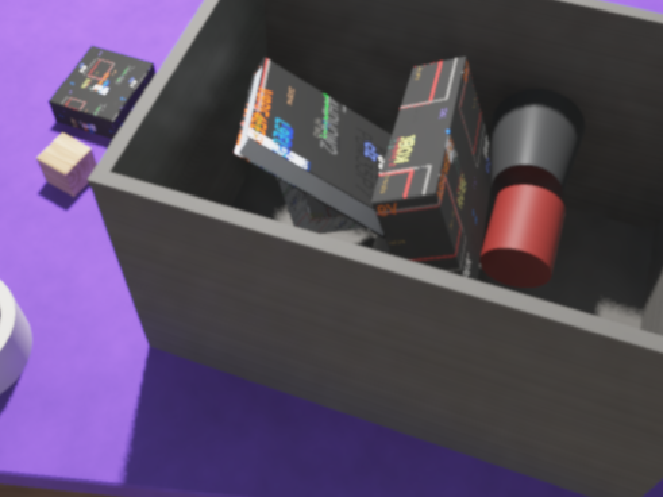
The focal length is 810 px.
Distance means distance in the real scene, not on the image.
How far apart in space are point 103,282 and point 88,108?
17.8 centimetres

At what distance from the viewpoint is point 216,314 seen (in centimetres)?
56.3

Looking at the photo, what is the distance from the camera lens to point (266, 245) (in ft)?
1.525

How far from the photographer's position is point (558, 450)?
55.5 cm

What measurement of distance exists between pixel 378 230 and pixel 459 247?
0.221ft

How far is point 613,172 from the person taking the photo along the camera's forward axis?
684 millimetres

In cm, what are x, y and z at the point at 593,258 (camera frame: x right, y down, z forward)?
(22.5, 0.8, 70.9)

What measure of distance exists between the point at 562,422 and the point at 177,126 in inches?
12.54

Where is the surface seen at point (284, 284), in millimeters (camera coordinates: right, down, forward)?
(-29, 22, 496)

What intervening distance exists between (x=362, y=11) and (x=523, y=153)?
16.8cm

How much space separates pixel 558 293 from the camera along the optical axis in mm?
689

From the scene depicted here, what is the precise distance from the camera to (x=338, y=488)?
59.9 centimetres

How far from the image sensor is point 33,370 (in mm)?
643

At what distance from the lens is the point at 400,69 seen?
0.667 metres

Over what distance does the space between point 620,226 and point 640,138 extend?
108 mm

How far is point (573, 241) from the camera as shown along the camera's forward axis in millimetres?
718

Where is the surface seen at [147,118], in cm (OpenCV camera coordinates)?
(-11.6, -8.2, 50.5)

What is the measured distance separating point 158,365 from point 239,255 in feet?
0.666
